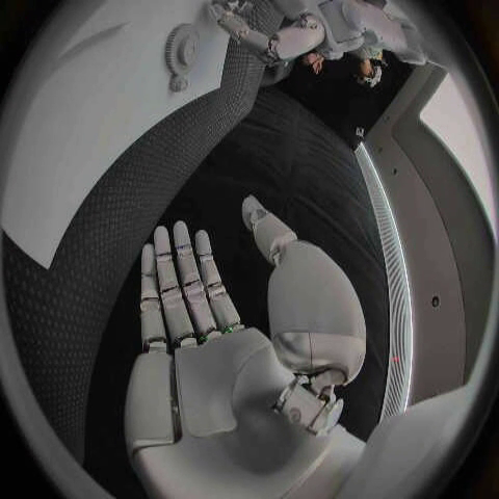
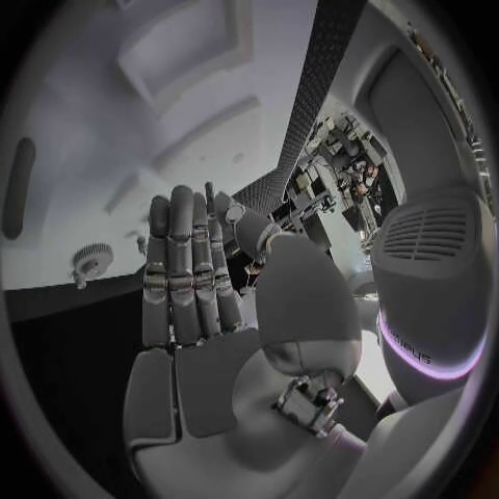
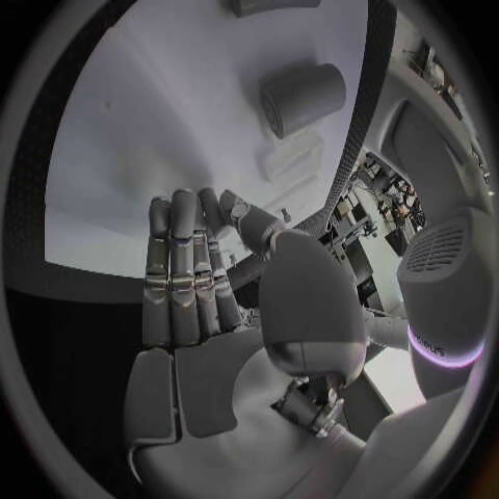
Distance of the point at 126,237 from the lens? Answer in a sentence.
The point at 126,237 appears at a camera distance of 120 millimeters.
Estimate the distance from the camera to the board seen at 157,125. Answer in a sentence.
The camera sees the board seen at 157,125 at a depth of 65 millimeters.
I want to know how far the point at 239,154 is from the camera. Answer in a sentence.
Measured from the camera, the point at 239,154 is 117 millimeters away.
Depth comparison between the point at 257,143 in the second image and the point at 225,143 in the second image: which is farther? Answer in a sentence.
Of the point at 257,143 in the second image and the point at 225,143 in the second image, the one with the larger depth is the point at 257,143 in the second image.
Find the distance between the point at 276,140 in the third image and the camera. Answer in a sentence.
Along the camera's viewing axis, the point at 276,140 in the third image is 118 millimeters out.
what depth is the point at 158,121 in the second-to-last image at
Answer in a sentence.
The estimated depth of the point at 158,121 in the second-to-last image from the camera is 73 millimeters.
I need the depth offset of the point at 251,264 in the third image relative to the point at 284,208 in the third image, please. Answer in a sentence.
The point at 251,264 in the third image sits deeper in the scene than the point at 284,208 in the third image, by 255 millimeters.
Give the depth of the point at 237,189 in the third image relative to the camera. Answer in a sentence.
The point at 237,189 in the third image lies at roughly 155 millimeters from the camera.
